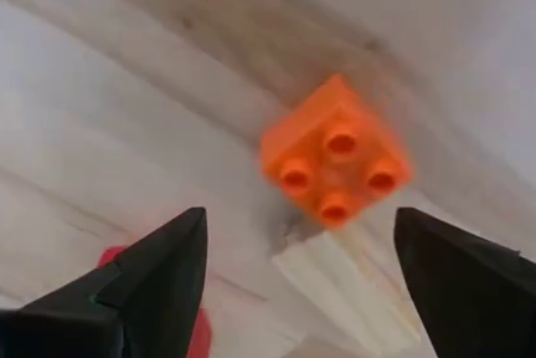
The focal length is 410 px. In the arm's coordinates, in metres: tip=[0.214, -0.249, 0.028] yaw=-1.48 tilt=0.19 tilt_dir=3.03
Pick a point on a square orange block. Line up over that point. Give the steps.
Square orange block: at (334, 164)
Going straight down, the gripper lands at: (308, 209)
Error right in the picture ≈ 0.006 m
Error up in the picture ≈ 0.014 m
Picture right, in the arm's axes = (cos(yaw), sin(yaw)) = (cos(-1.48), sin(-1.48)) = (0.091, -0.996)
Picture up, in the arm's axes = (-sin(yaw), cos(yaw)) = (0.996, 0.091)
Move = error right * picture right + error up * picture up = 0.006 * (0.091, -0.996) + 0.014 * (0.996, 0.091) = (0.014, -0.005) m
New position = tip + move = (0.214, -0.249) + (0.014, -0.005) = (0.228, -0.254) m
Distance to move = sqrt(0.014^2 + (-0.005)^2) = 0.015 m
Lined up before the move (within 0.02 m)? 0.015 < 0.02, so yes
